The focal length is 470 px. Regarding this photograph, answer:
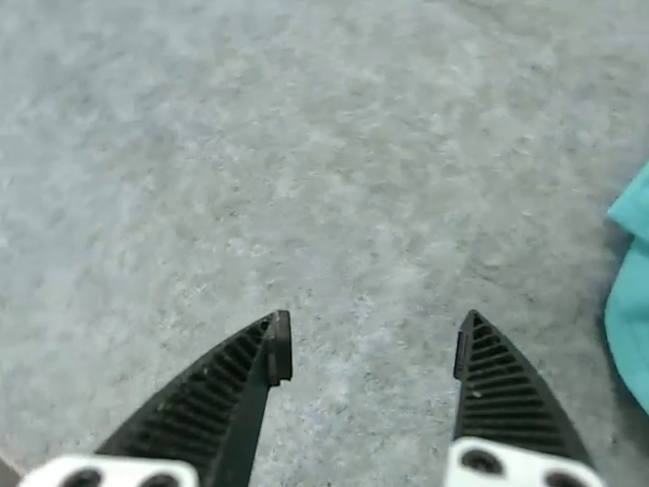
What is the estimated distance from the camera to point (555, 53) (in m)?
0.212

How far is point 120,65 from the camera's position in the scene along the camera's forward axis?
231mm

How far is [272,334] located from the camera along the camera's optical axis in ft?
0.384

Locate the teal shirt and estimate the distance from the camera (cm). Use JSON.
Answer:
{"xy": [636, 286], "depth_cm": 19.9}

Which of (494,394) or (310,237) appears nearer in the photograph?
(494,394)

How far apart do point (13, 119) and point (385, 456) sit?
0.815 ft

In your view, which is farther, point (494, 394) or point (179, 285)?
point (179, 285)

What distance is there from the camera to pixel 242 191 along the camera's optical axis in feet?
0.738

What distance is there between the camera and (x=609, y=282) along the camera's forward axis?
0.210 meters

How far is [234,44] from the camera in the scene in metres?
0.225

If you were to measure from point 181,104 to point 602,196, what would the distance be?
7.85 inches

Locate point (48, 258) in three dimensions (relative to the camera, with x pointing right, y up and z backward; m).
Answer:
(-0.139, -0.008, -0.233)

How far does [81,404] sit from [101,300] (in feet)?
0.172

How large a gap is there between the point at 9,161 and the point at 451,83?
0.731 feet

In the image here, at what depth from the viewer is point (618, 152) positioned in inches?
8.24

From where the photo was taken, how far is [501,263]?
8.42 inches

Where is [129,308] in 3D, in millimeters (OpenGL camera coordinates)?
(-96, -32, -230)

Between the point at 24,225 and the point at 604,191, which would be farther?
the point at 24,225
